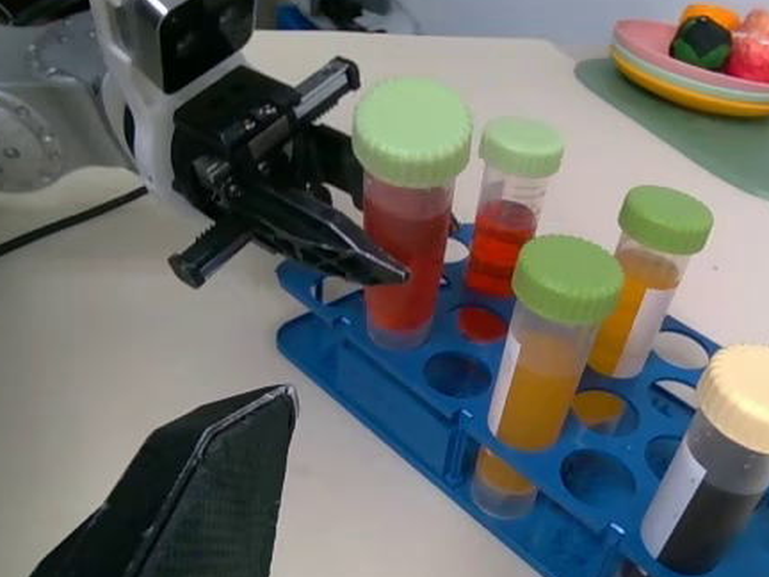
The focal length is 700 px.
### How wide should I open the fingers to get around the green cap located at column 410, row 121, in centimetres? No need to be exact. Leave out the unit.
4

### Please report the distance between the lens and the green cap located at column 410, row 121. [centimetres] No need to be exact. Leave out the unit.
22

